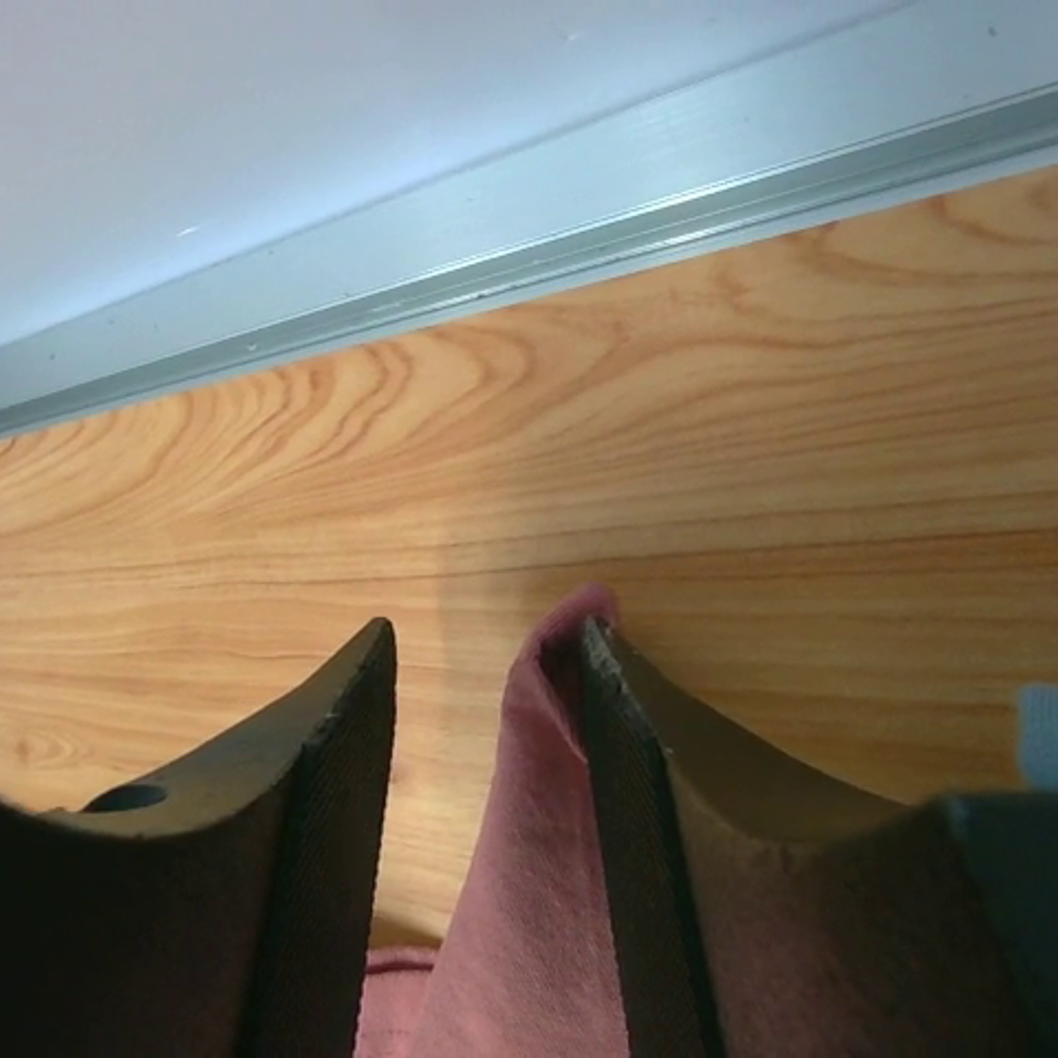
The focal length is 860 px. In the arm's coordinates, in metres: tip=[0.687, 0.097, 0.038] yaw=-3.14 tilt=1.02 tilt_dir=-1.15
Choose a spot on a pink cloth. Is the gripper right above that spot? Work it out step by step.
Pink cloth: at (521, 975)
Spot straight below the gripper: (520, 636)
Error right in the image ~ 0.006 m
Error up in the image ~ -0.057 m
Image right, in the arm's axes = (cos(yaw), sin(yaw)) = (cos(-3.14), sin(-3.14)) = (-1.000, -0.002)
Image up, in the arm's axes = (-sin(yaw), cos(yaw)) = (0.002, -1.000)
Move = error right * image right + error up * image up = 0.006 * (-1.000, -0.002) + (-0.057) * (0.002, -1.000) = (-0.006, 0.057) m
Goal = tip + move = (0.687, 0.097) + (-0.006, 0.057) = (0.681, 0.154) m
Distance to move = sqrt((-0.006)**2 + 0.057**2) = 0.057 m
Lined up (within 0.02 m)? 0.057 >= 0.02, so no
